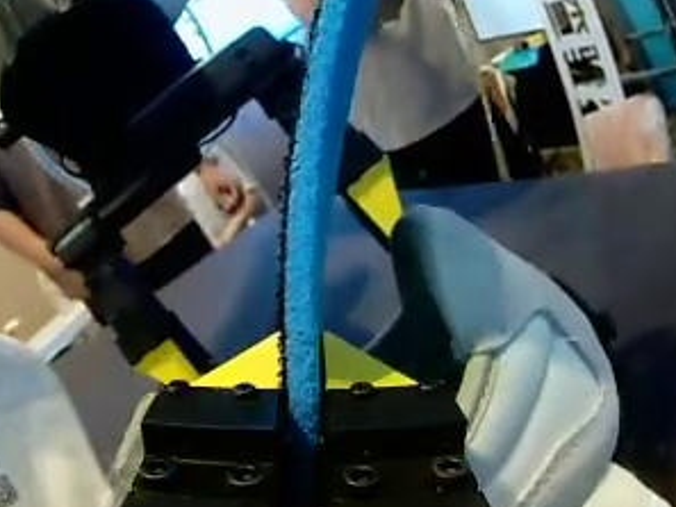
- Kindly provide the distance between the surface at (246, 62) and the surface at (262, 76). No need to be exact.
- 1 centimetre
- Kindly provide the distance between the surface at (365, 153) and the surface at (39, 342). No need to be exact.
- 180 centimetres
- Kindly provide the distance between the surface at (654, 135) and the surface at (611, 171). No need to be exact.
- 132 centimetres
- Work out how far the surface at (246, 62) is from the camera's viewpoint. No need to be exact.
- 18 centimetres
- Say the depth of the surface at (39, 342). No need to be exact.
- 153 centimetres
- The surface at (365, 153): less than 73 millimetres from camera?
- No
